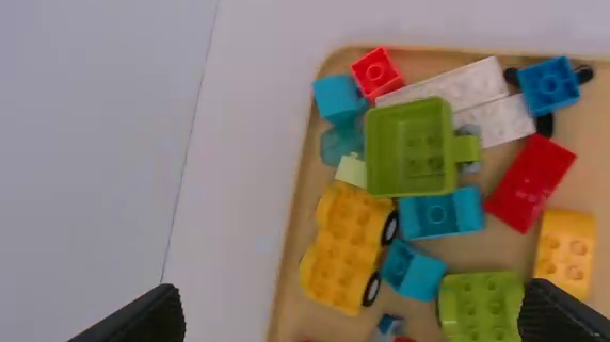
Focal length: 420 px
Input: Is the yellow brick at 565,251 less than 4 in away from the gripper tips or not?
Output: Nope.
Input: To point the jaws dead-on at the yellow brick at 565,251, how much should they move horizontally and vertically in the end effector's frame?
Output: Right by 5.5 in, down by 4.1 in.
